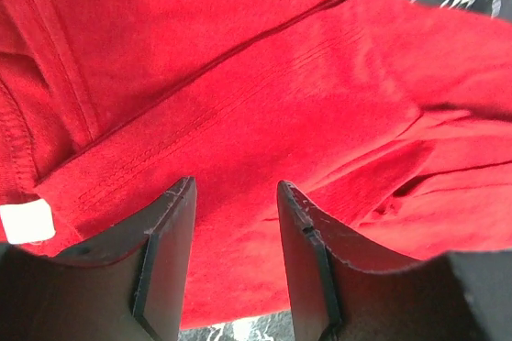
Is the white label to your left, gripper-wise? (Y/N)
Y
